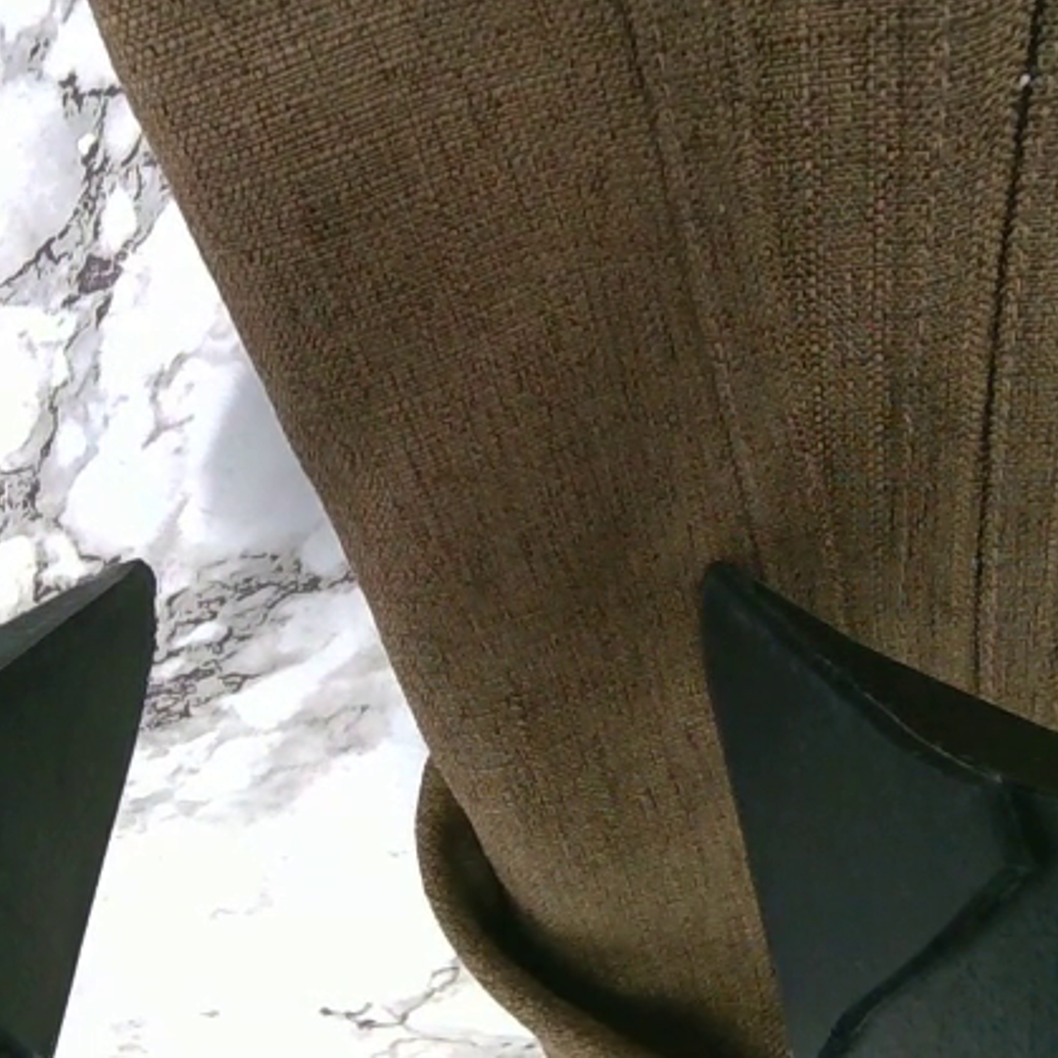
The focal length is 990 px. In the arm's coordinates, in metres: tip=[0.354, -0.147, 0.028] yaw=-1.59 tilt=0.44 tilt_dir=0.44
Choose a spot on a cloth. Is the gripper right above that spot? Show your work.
Cloth: pixel (778, 210)
Going straight down, the gripper lands at: (425, 589)
Error right in the image ≈ 0.044 m
Error up in the image ≈ 0.058 m
Image right, in the arm's axes = (cos(yaw), sin(yaw)) = (cos(-1.59), sin(-1.59)) = (-0.019, -1.000)
Image up, in the arm's axes = (-sin(yaw), cos(yaw)) = (1.000, -0.019)
Move = error right · image right + error up · image up = 0.044 · (-0.019, -1.000) + 0.058 · (1.000, -0.019) = (0.057, -0.045) m
New position = tip + move = (0.354, -0.147) + (0.057, -0.045) = (0.411, -0.192) m
Distance to move = √(0.057² + (-0.045)²) = 0.073 m
Lined up (within 0.02 m)? 0.073 ≥ 0.02, so no
